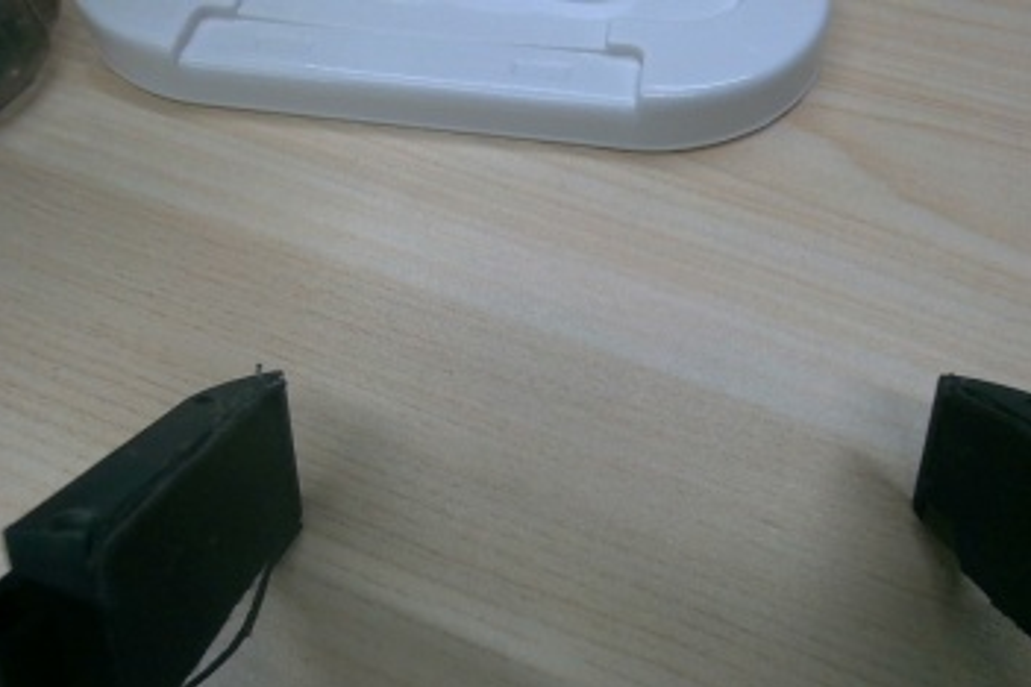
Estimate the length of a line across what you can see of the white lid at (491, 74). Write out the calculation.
Physical size ≈ 14.6 cm
Edges: (124, 74), (815, 74)
Apparent size = 815 − 124 = 691 px
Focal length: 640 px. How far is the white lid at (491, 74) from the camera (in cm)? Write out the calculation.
Depth = focal length × physical size / apparent size = 640 × 14.6 / 691 = 13.5 cm
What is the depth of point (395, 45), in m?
0.130
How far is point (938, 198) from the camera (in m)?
0.125
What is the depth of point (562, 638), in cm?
8.9
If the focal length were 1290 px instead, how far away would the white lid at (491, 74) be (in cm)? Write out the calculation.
Depth = focal length × physical size / apparent size = 1290 × 14.6 / 691 = 27.3 cm
